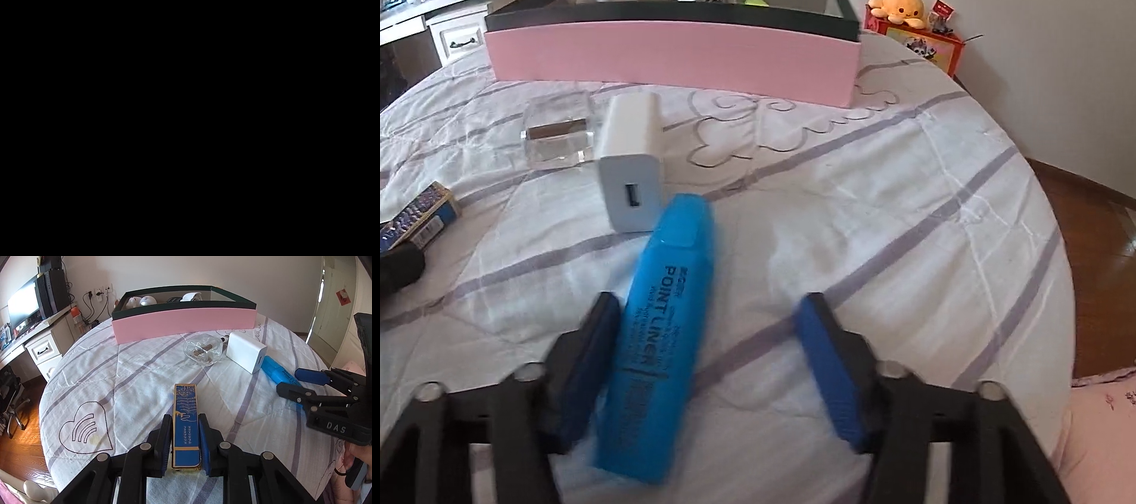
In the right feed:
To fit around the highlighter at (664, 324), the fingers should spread 0.024 metres.
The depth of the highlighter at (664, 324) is 0.104 metres.
